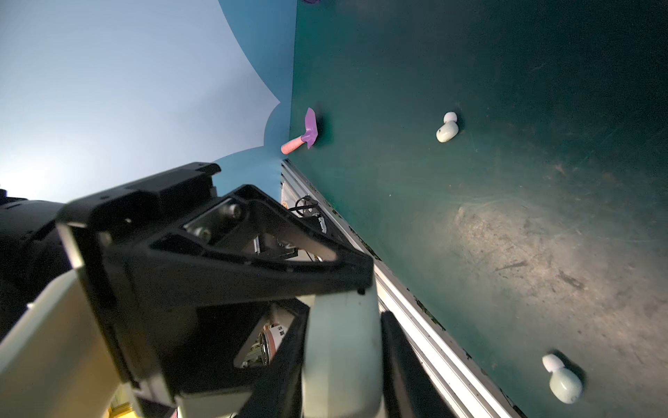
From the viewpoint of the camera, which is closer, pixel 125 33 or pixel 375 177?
pixel 375 177

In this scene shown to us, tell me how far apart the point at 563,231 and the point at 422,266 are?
0.140 metres

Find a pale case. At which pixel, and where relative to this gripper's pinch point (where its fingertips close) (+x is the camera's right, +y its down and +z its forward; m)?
(344,347), offset (-0.002, -0.006, -0.019)

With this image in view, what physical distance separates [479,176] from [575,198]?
0.067 meters

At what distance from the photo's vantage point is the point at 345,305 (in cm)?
8.5

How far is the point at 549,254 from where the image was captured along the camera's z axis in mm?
178

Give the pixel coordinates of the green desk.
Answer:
[505,217]

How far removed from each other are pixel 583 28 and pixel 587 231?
126mm

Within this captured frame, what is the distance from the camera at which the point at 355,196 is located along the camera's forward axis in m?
0.396

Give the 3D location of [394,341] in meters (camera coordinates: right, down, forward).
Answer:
(0.020, 0.044, 0.076)

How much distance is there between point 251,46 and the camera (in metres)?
0.566

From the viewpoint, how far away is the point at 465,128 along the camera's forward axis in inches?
8.90

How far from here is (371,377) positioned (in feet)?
0.240

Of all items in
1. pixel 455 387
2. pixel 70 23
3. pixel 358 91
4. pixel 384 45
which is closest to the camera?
pixel 455 387

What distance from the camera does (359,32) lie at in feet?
1.165

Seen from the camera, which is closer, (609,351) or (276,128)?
(609,351)

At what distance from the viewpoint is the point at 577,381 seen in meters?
0.166

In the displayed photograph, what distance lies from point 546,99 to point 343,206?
0.306 m

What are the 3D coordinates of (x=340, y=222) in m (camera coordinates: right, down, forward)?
(0.012, 0.048, 0.443)
